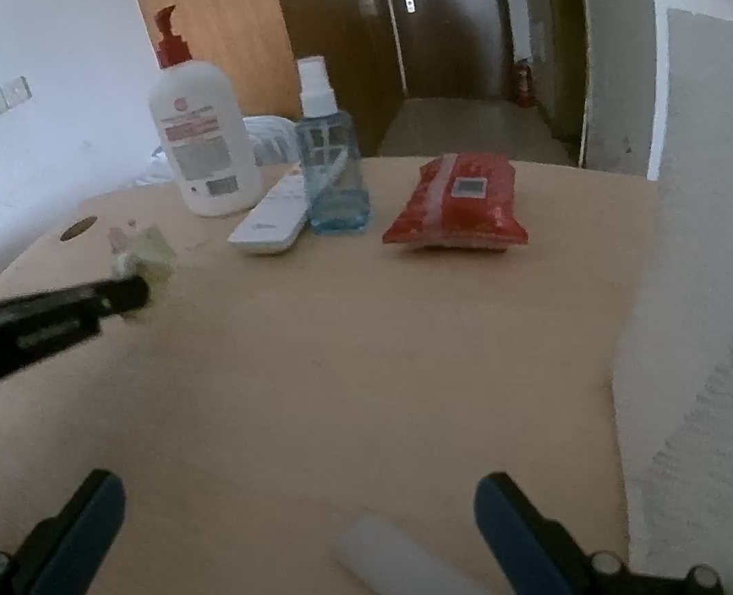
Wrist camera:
Input: From the camera, how far is point x=229, y=317?
Output: 24.3 cm
Input: From the camera, how far is point x=148, y=329?
Output: 24.3 cm
Input: From the camera, how far is point x=258, y=340?
Output: 22.3 cm
Input: From the camera, how far is point x=276, y=579?
Output: 12.2 cm
Input: From the camera, how far is point x=57, y=231?
Output: 44.4 cm
Input: From the camera, how far is point x=189, y=12?
Output: 123.3 cm
Input: Point x=302, y=569 — depth?
Output: 12.5 cm
